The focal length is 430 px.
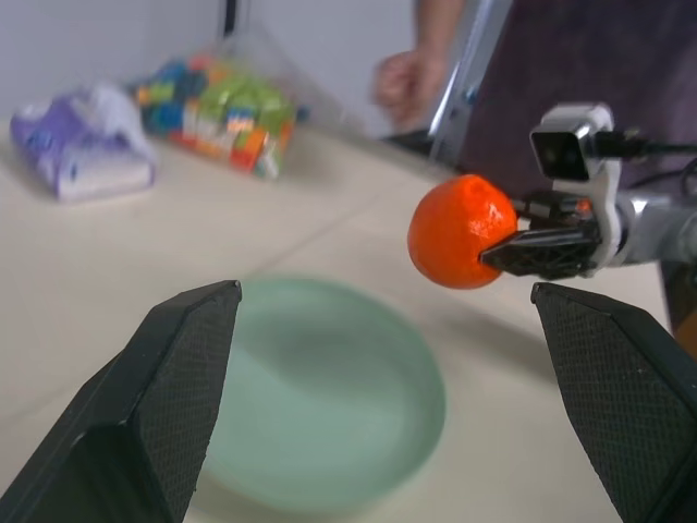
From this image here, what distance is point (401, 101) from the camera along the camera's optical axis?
484 mm

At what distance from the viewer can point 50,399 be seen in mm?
247

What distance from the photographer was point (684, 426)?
0.190ft

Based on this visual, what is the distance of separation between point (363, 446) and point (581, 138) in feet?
0.813

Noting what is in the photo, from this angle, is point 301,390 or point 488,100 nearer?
point 301,390

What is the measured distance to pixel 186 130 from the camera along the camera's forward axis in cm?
52.8

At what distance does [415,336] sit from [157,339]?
30.2cm

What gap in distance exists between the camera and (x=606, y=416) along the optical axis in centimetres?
7.4

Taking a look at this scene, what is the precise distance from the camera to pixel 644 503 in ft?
0.213

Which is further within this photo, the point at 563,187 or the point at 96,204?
the point at 96,204

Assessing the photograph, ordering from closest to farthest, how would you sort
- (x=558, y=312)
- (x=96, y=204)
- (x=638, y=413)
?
1. (x=638, y=413)
2. (x=558, y=312)
3. (x=96, y=204)

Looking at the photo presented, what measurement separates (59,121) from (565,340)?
0.485 meters

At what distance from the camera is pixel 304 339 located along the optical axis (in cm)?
34.7

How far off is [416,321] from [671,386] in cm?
34.4

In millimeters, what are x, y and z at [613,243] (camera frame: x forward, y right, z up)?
(292, 182, 15)

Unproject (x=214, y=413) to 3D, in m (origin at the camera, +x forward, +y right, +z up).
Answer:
(0.084, -0.027, -0.029)

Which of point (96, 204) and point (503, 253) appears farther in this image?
point (96, 204)

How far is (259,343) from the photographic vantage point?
1.075ft

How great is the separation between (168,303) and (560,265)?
279mm

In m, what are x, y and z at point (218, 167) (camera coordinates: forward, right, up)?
(0.531, -0.162, 0.121)

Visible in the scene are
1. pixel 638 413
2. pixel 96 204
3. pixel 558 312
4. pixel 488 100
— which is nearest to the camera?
pixel 638 413

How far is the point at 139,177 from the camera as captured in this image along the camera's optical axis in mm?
437

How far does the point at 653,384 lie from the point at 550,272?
0.250 metres
